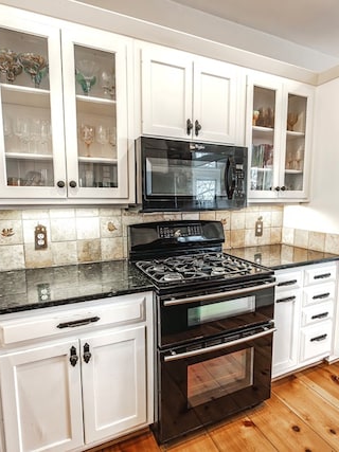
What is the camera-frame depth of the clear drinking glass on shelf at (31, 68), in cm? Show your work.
Edge pixels: (18, 53), (41, 83)
True span across the line of sight ≈ 19.8 cm
Span in the image = √((41 - 18)² + (83 - 53)²) = 38 px
Focal length ≈ 290 px
Depth = focal length × true span / span in the image = 290 × 19.8 / 38 = 151.1 cm
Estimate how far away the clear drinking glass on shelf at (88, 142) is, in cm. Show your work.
Edge pixels: (85, 124), (89, 157)
True span across the line of sight ≈ 19.5 cm
Span in the image = √((89 - 85)² + (157 - 124)²) = 33 px
Depth = focal length × true span / span in the image = 290 × 19.5 / 33 = 171.4 cm
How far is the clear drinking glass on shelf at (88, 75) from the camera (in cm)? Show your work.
Edge pixels: (87, 59), (87, 95)
True span across the line of sight ≈ 20.4 cm
Span in the image = 95 - 59 = 36 px
Depth = focal length × true span / span in the image = 290 × 20.4 / 36 = 164.3 cm
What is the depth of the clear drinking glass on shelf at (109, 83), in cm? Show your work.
Edge pixels: (108, 71), (109, 99)
True span across the line of sight ≈ 15.9 cm
Span in the image = √((109 - 108)² + (99 - 71)²) = 28 px
Depth = focal length × true span / span in the image = 290 × 15.9 / 28 = 164.7 cm
